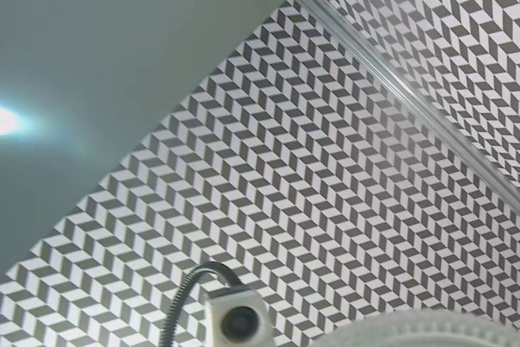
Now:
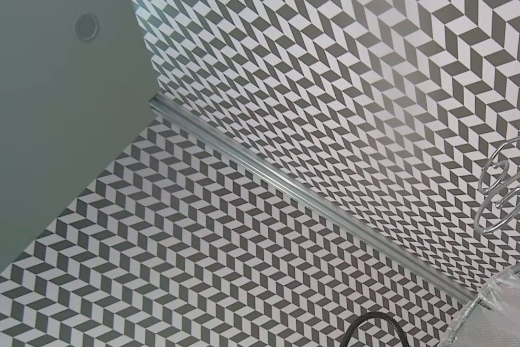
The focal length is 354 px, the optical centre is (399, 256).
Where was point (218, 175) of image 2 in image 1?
[339, 73]
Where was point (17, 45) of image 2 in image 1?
out of view
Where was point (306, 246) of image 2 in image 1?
[416, 169]
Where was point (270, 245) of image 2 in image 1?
[380, 161]
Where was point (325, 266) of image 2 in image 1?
[435, 198]
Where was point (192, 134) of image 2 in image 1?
[320, 22]
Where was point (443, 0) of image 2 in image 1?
out of view
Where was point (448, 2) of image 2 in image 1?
out of view
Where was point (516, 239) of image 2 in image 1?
out of view
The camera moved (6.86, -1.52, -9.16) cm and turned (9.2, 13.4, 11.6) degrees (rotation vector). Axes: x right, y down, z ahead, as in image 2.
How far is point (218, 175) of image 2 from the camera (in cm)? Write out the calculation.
Match in image 1: (339, 73)
Lens distortion: small, but non-square pixels can throw off triangulation
Estimated depth: about 83.1 cm
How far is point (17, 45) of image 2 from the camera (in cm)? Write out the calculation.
Match in image 1: out of view, so can't triangulate
Estimated depth: about 50.9 cm
